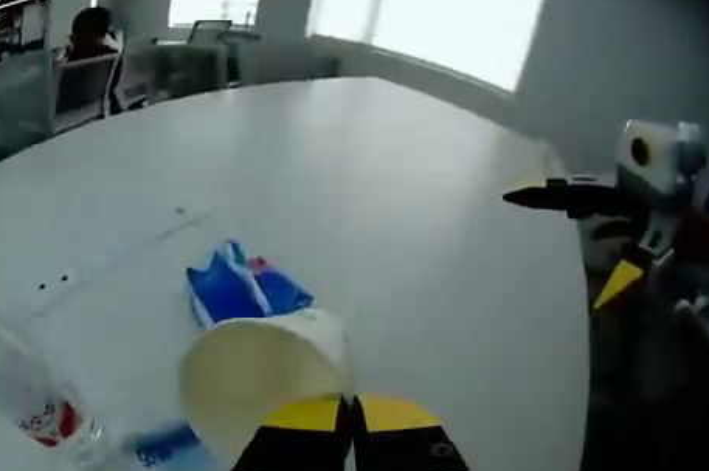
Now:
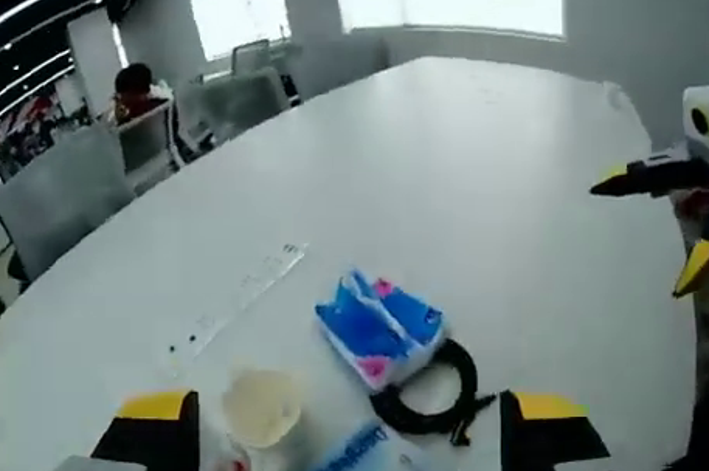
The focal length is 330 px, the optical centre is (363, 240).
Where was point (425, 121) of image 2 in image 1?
[351, 131]
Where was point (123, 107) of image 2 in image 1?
[71, 45]
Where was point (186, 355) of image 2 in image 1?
[54, 294]
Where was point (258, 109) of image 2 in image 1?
[196, 86]
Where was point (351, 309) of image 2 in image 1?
[221, 276]
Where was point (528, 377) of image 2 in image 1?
[400, 387]
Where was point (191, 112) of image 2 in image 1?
[134, 71]
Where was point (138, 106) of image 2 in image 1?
[87, 49]
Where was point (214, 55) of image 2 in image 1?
[177, 22]
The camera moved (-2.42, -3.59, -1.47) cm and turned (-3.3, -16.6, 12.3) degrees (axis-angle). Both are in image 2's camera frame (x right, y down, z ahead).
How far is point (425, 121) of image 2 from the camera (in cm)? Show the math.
Same point in image 1: (351, 131)
Lens distortion: too large to triangulate
Depth: about 83.3 cm
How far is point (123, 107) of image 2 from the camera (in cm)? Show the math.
Same point in image 1: (71, 45)
Lens distortion: too large to triangulate
Depth: about 169.7 cm
